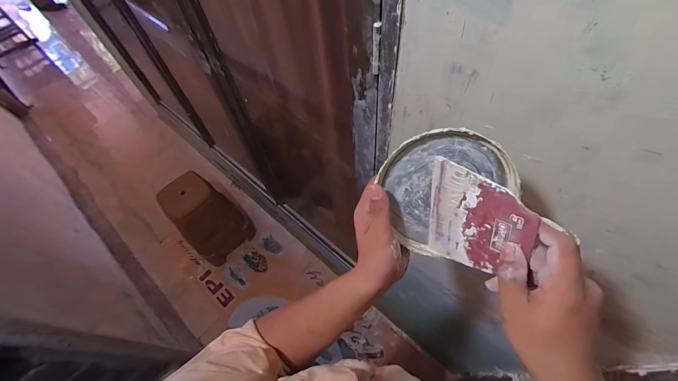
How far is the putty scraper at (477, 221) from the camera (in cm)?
30.1
